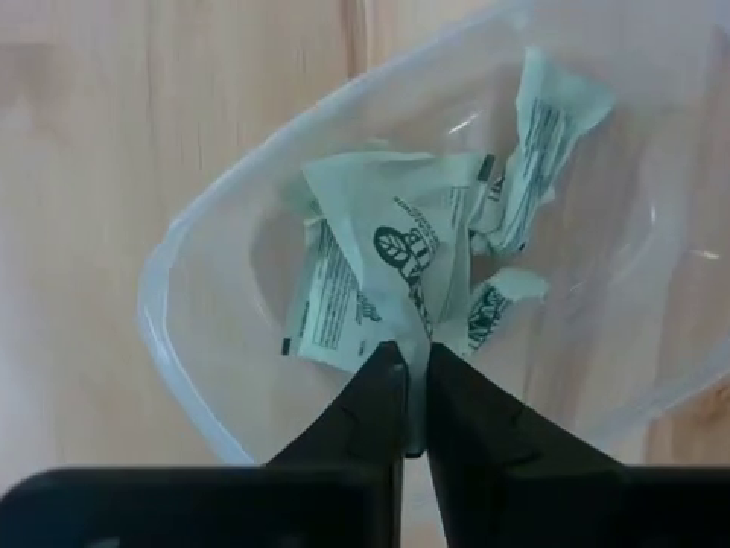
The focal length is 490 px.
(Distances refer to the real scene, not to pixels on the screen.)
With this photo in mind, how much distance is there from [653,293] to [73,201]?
18.2 centimetres

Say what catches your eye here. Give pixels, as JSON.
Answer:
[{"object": "pale green Stevia packet", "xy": [371, 259]}]

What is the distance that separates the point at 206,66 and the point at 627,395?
0.552 feet

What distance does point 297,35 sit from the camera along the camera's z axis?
0.136 m

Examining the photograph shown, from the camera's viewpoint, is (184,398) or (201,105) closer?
(201,105)

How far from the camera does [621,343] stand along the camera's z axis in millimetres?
160

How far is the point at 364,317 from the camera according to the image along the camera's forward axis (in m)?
0.145

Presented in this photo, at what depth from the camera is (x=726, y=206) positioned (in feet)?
0.483

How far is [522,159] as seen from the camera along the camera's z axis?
128 millimetres

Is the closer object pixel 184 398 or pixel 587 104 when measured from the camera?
pixel 587 104

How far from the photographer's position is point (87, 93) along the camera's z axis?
14.1 cm

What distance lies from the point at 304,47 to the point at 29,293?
11.6 cm

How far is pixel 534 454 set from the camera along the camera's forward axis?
0.060 meters

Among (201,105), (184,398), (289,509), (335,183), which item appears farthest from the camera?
(184,398)

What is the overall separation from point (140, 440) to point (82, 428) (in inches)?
0.81

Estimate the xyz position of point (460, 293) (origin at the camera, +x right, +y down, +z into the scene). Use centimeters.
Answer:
(2.5, 0.5, 13.1)

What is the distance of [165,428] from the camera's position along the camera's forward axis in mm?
171

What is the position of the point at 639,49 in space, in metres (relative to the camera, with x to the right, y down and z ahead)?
(0.076, -0.062, 0.135)
